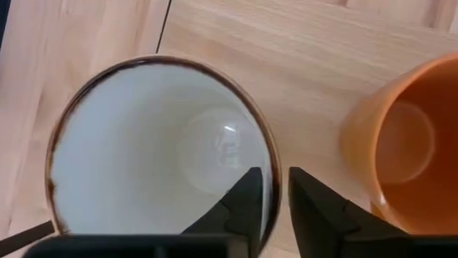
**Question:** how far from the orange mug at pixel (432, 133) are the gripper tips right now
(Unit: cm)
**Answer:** 15.8 cm

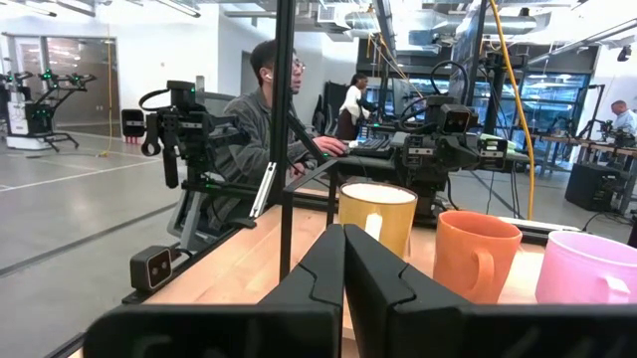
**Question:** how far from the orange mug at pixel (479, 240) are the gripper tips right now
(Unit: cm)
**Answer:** 27.7 cm

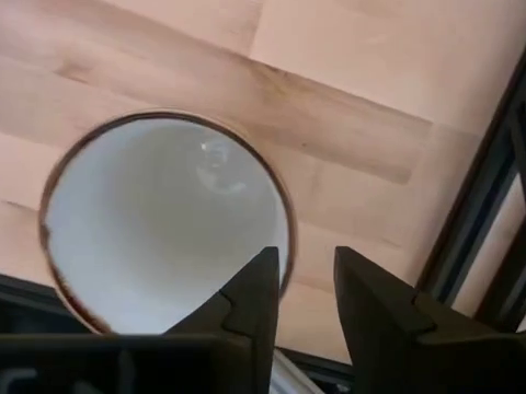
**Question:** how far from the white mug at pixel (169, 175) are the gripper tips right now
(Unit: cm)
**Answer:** 13.6 cm

